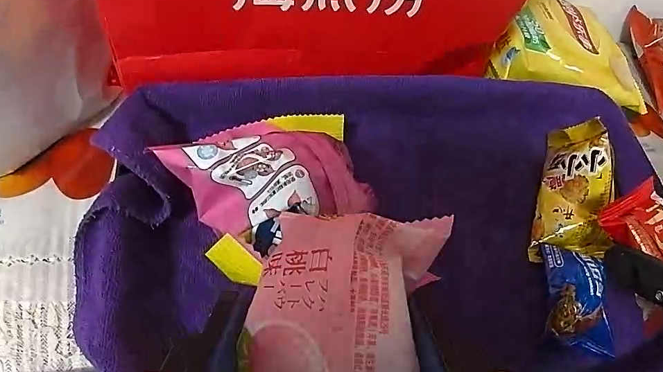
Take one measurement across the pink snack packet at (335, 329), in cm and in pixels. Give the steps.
True span ≈ 4.2 cm
Opposite edges: (245, 320), (413, 337)
Apparent span = √((413 - 245)² + (337 - 320)²) = 169 px
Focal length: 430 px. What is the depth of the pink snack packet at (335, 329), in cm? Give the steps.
Distance from the camera = focal length × true span / apparent span = 430 × 4.2 / 169 = 10.7 cm
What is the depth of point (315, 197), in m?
0.146
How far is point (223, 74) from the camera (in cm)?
21.9
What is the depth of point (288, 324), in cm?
10.1
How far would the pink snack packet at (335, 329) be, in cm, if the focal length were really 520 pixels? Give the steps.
Distance from the camera = focal length × true span / apparent span = 520 × 4.2 / 169 = 12.9 cm
